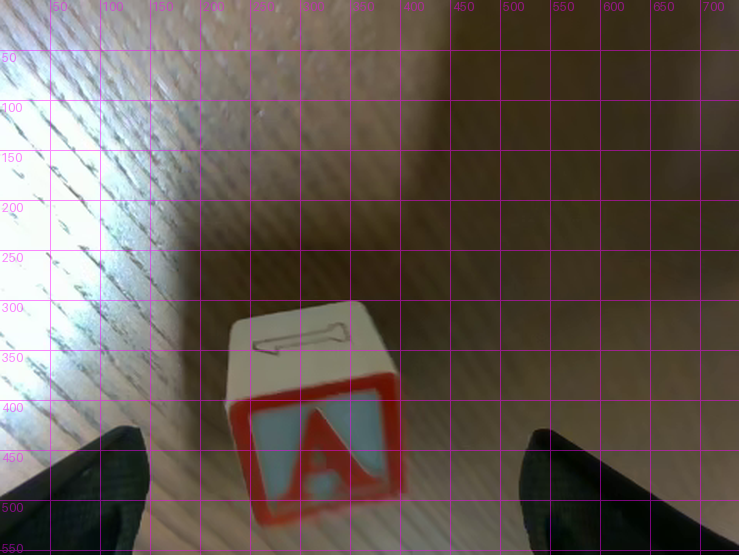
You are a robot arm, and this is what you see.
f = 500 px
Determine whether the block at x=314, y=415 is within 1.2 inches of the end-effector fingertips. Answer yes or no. yes
